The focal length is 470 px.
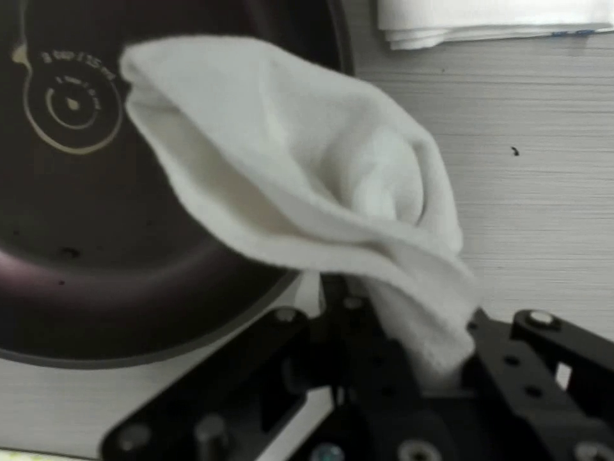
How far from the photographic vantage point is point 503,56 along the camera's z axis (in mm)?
286

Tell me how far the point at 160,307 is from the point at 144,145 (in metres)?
0.115

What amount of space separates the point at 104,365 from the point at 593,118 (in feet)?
1.167

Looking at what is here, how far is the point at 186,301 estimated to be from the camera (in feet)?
1.084

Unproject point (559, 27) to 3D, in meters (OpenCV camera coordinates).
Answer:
(0.143, -0.115, 0.272)

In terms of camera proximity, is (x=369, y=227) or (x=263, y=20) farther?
(x=263, y=20)

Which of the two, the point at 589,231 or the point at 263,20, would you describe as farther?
the point at 589,231

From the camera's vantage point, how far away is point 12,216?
310 millimetres

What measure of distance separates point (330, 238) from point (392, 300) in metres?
0.022

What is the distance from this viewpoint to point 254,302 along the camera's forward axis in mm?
301

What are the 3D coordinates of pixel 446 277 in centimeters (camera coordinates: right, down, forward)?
(3.5, 1.2, 12.0)

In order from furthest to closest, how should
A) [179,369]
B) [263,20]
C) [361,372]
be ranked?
[179,369]
[263,20]
[361,372]

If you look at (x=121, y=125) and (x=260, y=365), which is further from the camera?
(x=121, y=125)

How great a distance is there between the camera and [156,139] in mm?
119

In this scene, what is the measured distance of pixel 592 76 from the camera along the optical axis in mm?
294

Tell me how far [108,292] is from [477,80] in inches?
11.21

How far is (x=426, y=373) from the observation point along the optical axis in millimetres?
110

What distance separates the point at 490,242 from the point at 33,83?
1.042 feet

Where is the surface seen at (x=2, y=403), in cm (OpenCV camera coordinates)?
(-25.6, 14.6, 38.6)

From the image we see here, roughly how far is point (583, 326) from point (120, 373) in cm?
37.3

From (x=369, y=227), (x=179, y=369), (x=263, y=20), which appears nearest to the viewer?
(x=369, y=227)

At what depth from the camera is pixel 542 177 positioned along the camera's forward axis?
0.321m

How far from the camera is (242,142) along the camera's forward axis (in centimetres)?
11.8
